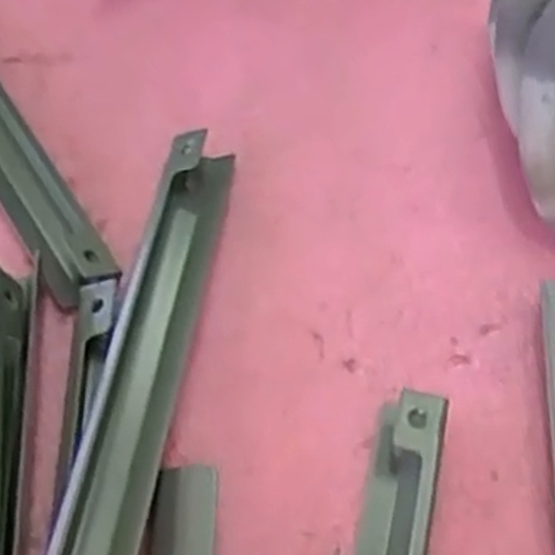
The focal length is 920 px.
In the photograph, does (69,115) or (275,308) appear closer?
(275,308)

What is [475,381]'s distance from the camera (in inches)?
8.65

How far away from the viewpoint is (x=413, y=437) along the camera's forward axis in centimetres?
20.0

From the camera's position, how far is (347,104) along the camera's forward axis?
0.876 ft

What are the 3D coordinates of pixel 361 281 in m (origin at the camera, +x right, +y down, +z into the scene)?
(0.021, 0.001, 0.235)

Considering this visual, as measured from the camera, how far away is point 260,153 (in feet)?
0.841

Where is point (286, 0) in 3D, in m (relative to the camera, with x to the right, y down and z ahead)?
(0.003, -0.083, 0.286)

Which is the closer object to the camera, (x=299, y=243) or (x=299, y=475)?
(x=299, y=475)

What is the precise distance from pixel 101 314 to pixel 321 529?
0.232 feet

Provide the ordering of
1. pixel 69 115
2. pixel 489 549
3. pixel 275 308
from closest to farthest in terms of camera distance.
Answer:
pixel 489 549
pixel 275 308
pixel 69 115

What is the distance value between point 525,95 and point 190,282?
9.3 cm

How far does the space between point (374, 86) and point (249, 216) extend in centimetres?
5.9

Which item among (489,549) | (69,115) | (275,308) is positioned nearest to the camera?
(489,549)

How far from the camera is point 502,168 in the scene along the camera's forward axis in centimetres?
25.5

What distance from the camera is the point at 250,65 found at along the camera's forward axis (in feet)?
0.894

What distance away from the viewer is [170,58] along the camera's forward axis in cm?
27.0

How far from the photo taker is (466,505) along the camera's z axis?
7.96 inches

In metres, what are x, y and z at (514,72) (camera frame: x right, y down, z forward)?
(0.058, -0.050, 0.231)

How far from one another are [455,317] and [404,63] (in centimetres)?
8.7

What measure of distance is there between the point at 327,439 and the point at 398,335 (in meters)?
0.033

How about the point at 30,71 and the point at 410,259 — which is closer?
the point at 410,259

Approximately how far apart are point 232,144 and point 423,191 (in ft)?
0.176

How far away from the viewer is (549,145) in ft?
0.733
